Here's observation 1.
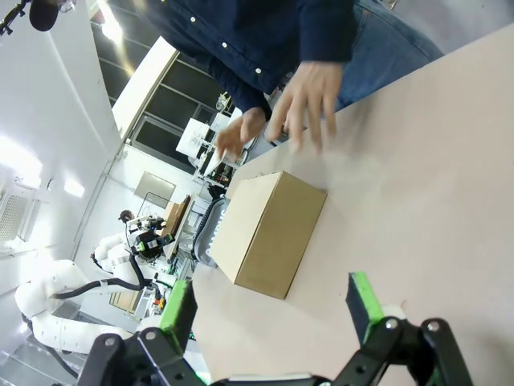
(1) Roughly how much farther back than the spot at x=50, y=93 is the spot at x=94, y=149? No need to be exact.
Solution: Around 2.1 m
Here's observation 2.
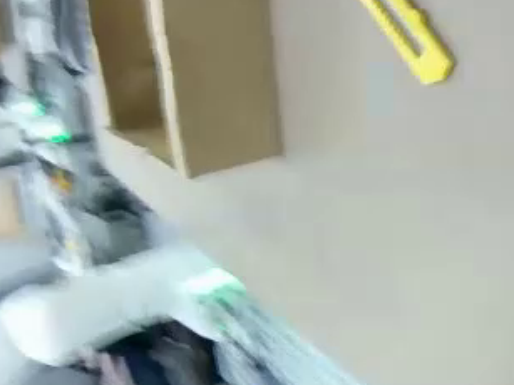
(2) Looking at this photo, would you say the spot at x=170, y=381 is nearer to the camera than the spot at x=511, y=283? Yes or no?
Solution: No
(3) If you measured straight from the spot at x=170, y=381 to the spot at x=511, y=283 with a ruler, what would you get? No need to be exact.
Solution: Around 2.4 m
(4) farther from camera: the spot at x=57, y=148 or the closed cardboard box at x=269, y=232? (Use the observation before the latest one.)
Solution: The spot at x=57, y=148
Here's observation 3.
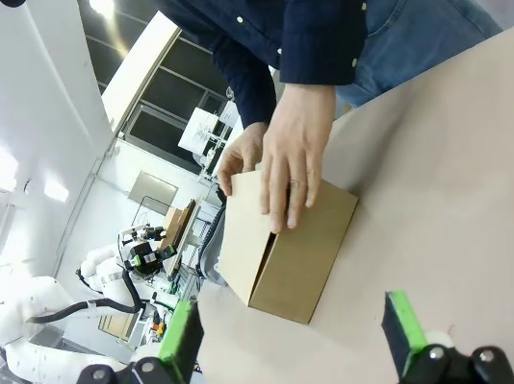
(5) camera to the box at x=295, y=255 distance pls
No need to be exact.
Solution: Around 0.4 m
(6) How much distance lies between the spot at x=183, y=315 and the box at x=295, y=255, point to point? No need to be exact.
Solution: Around 0.3 m
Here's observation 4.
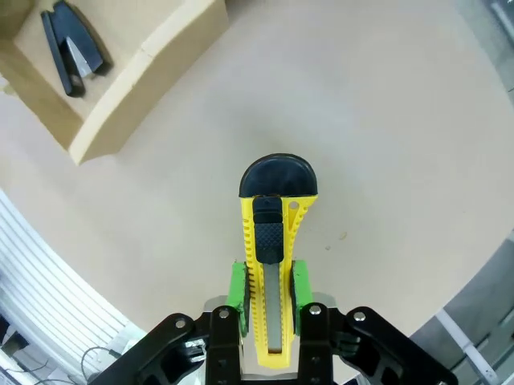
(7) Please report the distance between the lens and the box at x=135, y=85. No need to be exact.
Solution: Around 0.2 m
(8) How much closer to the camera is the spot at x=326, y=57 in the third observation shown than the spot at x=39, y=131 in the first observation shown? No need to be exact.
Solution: 2.0 m
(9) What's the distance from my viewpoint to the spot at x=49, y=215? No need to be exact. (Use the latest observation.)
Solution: Around 0.3 m
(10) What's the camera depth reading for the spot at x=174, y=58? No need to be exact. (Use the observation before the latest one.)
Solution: Around 6.1 m
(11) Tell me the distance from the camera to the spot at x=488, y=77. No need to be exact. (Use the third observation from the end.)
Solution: Around 0.3 m
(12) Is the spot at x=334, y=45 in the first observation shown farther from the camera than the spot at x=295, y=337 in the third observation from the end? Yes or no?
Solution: No
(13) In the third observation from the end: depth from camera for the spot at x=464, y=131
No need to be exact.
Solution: Around 0.3 m
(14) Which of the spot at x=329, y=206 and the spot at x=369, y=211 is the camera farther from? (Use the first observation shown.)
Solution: The spot at x=329, y=206
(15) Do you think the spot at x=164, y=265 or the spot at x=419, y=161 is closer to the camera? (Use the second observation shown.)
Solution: The spot at x=419, y=161
